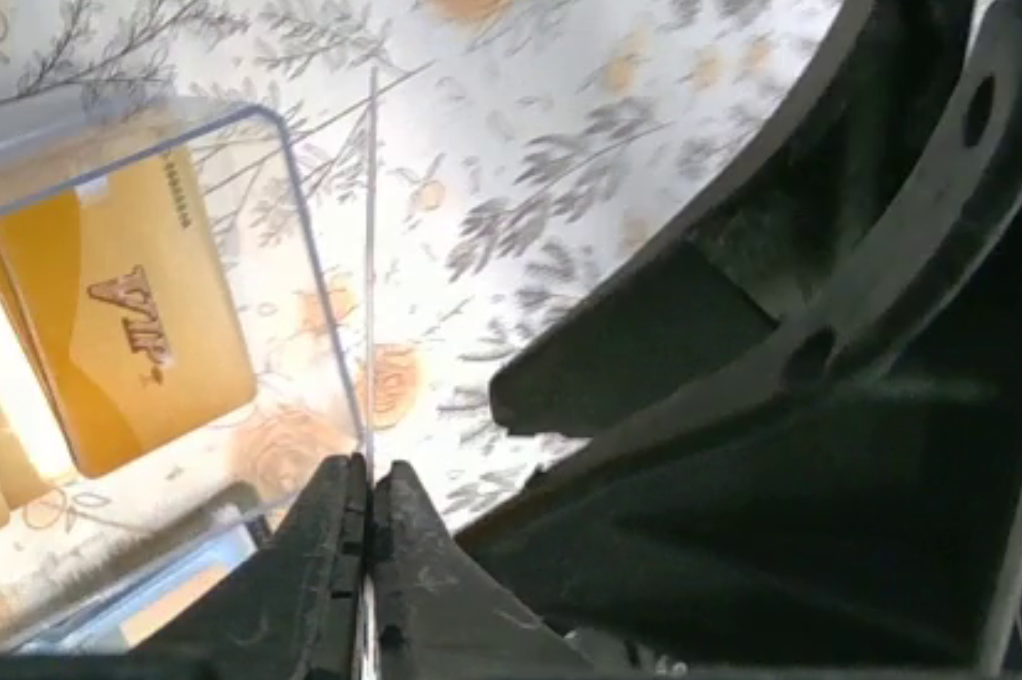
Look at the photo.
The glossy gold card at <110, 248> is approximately 5.3cm in width.
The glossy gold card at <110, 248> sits 26.9cm from the camera.
